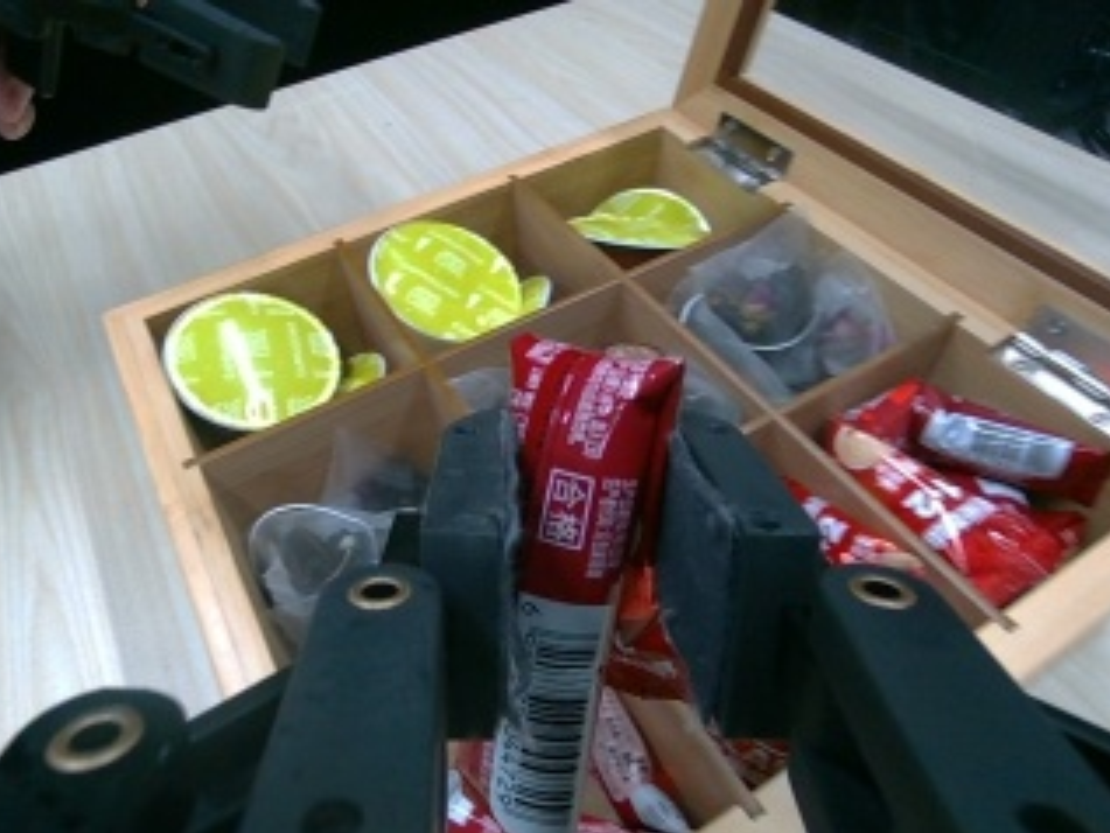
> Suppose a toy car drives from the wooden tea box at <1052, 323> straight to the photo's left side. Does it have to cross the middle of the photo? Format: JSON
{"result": "yes"}
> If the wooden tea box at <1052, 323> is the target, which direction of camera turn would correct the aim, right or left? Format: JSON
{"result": "right"}
